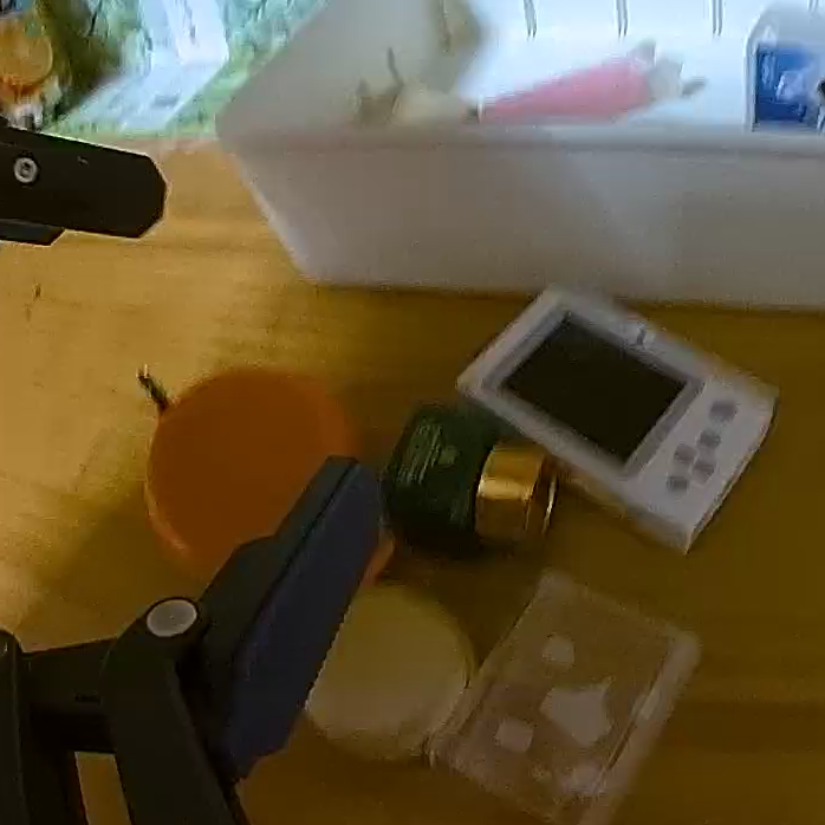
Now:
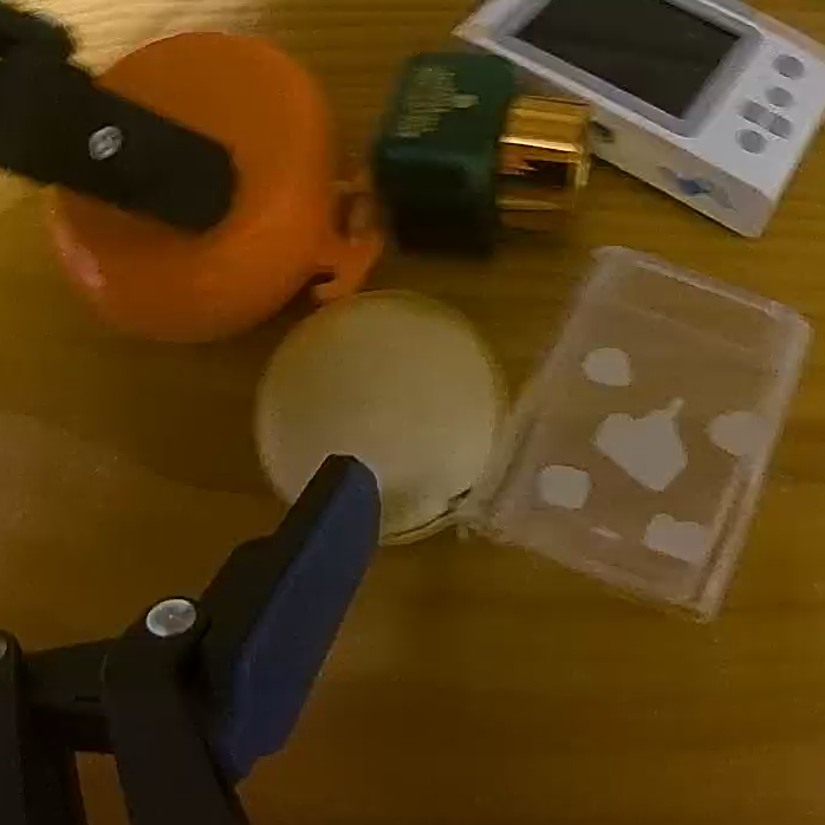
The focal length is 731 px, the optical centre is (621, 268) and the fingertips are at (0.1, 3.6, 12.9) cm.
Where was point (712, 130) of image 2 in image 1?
[647, 474]
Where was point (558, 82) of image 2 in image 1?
[528, 430]
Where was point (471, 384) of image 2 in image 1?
[447, 657]
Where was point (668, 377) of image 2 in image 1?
[603, 662]
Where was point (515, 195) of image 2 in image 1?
[489, 524]
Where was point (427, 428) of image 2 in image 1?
[411, 685]
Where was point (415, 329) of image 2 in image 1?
[409, 614]
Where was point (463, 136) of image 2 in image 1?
[447, 484]
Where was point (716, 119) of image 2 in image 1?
[652, 464]
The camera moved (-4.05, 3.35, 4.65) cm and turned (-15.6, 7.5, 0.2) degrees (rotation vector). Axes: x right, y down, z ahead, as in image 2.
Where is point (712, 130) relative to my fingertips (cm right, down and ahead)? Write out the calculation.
Match in image 1: (647, 474)
Lens distortion: small
With the camera's turn undone = (647, 474) rotated by (15.6, -7.5, -0.2) degrees = (552, 270)
Parallax in x = 552 - 712 = -160 px
Pixels from centre = 552 - 621 = -69 px
Depth = (focal length · move right - pixels from centre · move ahead) / parallax = (731 · (-4.05) - (-69) · 4.65) / (-160) = (-2960.55 - (-320.85)) / (-160) = -2639.7 / (-160) = 16.5 cm
Right of the camera = (x - centre x) · depth / focal length = (712 - 621) · 16.5 / 731 = 2.1 cm
Down from the camera = (y - centre y) · depth / focal length = (130 - 268) · 16.5 / 731 = -3.1 cm
Offset = (right, down, depth) - fingertips = (2.1, -3.1, 16.5) - (0.1, 3.6, 12.9) = (2.0, -6.7, 3.6) cm
Is that point where the fingertips would close? no
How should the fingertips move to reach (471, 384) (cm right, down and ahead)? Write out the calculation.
Match in image 1: (447, 657)
Lens distortion: too large to triangulate
Depth ≈ 13.8 cm
Right of the camera = (x - centre x) · depth / focal length = (471 - 621) · 13.8 / 731 = -2.8 cm
Down from the camera = (y - centre y) · depth / focal length = (384 - 268) · 13.8 / 731 = 2.2 cm
Offset = (right, down, depth) - fingertips = (-2.8, 2.2, 13.8) - (0.1, 3.6, 12.9) = (-2.9, -1.4, 0.9) cm
Is that point where the fingertips would close? maybe
